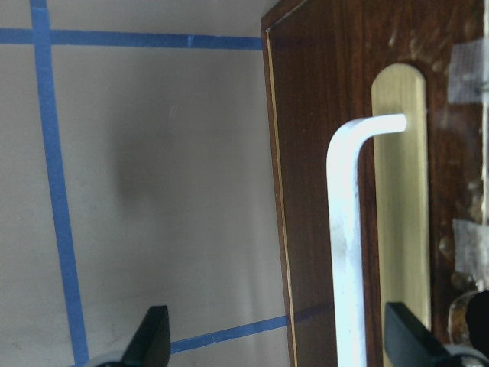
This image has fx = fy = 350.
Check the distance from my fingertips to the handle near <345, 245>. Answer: 45 mm
